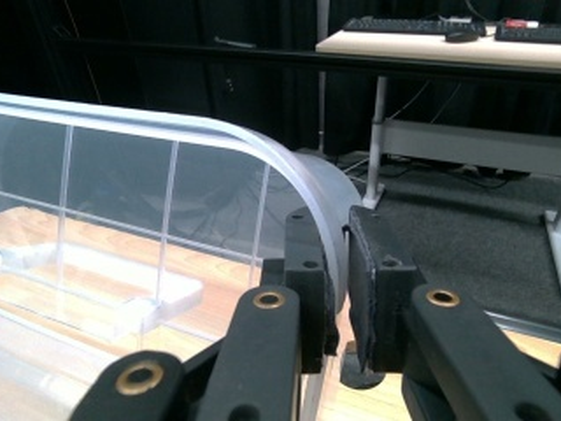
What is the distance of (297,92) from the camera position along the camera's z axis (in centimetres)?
203.0

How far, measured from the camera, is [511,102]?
1.591 m

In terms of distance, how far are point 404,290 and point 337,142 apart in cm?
208.4

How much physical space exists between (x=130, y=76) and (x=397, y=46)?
942 mm

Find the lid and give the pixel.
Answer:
[151, 202]

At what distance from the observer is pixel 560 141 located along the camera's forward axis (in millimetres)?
1341

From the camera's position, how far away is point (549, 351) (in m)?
0.332

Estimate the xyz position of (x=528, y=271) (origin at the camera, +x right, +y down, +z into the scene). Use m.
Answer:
(0.902, 0.220, 1.327)

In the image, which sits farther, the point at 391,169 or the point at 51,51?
the point at 391,169

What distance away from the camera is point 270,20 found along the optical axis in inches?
71.34

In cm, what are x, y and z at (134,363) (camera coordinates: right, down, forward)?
(-2.1, 2.3, 5.7)

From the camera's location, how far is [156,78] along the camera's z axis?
1409 mm

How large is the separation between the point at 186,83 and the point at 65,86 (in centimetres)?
38.3

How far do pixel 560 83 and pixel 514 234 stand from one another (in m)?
0.864

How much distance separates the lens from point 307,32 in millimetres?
1827

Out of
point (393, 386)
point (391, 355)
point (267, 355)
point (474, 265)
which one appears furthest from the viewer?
point (474, 265)

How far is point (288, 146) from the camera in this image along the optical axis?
2.205 meters
